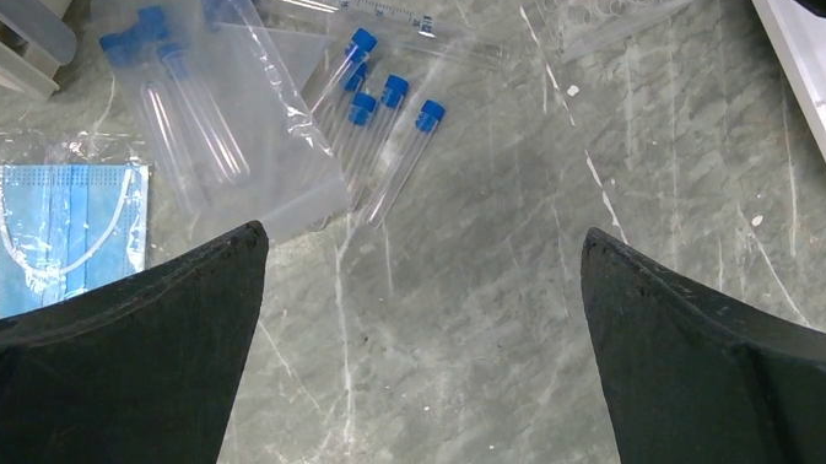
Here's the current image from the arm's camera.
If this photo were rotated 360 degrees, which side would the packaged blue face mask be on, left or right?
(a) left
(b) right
(a) left
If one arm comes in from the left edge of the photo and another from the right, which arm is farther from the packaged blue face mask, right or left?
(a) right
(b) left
(a) right
